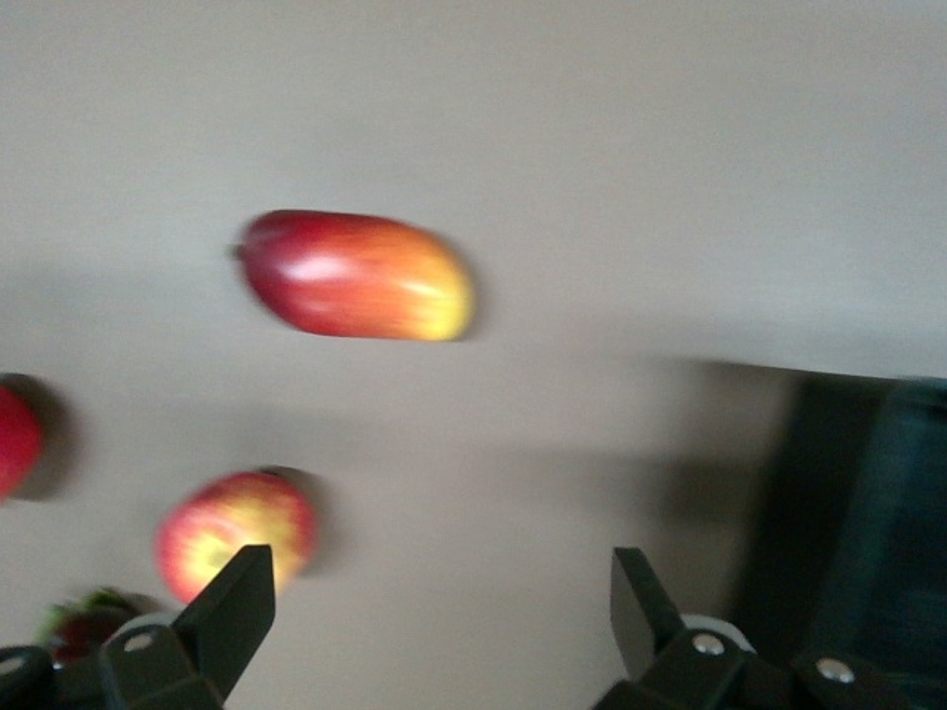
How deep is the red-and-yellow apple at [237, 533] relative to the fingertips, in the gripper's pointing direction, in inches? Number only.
4.8

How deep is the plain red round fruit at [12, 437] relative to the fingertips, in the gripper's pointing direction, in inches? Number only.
6.1

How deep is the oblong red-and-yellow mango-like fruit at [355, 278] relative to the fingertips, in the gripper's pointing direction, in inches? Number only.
4.8

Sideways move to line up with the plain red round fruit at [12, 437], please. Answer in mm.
251 to the left

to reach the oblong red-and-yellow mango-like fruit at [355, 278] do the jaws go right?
No.

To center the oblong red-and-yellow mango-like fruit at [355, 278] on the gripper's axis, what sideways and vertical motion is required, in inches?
1.9 to the left and 3.6 up

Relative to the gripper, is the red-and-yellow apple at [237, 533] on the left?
Yes.

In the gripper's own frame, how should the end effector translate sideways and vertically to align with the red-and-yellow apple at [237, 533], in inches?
4.4 to the left and 1.4 down

